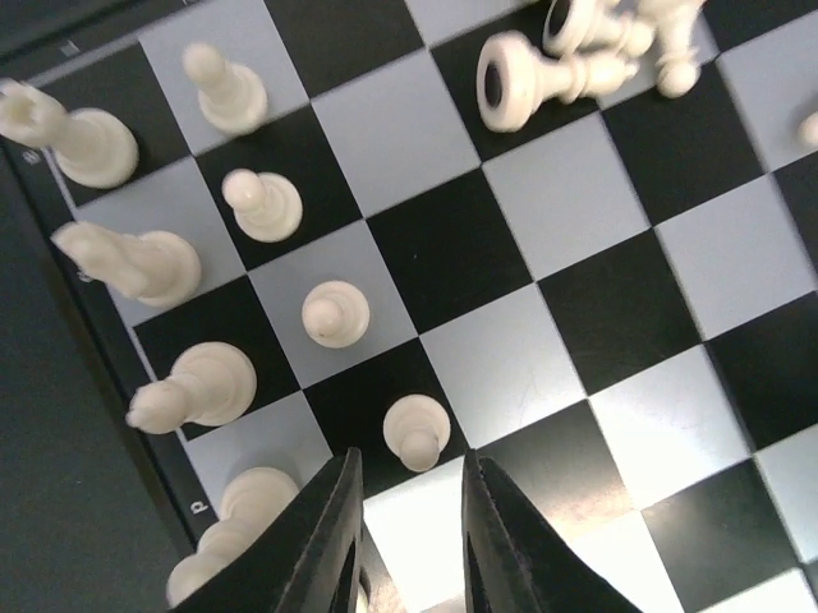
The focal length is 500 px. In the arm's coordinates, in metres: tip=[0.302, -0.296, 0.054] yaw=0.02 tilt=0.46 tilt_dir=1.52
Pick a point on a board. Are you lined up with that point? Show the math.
Board: at (589, 280)
Spot straight below the gripper: (413, 473)
Error right in the image ≈ 0.044 m
Error up in the image ≈ 0.040 m
Image right, in the arm's axes = (cos(yaw), sin(yaw)) = (cos(0.02), sin(0.02)) = (1.000, 0.020)
Image up, in the arm's axes = (-sin(yaw), cos(yaw)) = (-0.020, 1.000)
Move = error right × image right + error up × image up = 0.044 × (1.000, 0.020) + 0.040 × (-0.020, 1.000) = (0.043, 0.041) m
Target = tip + move = (0.302, -0.296) + (0.043, 0.041) = (0.345, -0.255) m
Distance to move = √(0.043² + 0.041²) = 0.059 m
Lined up (within 0.02 m)? 0.059 ≥ 0.02, so no
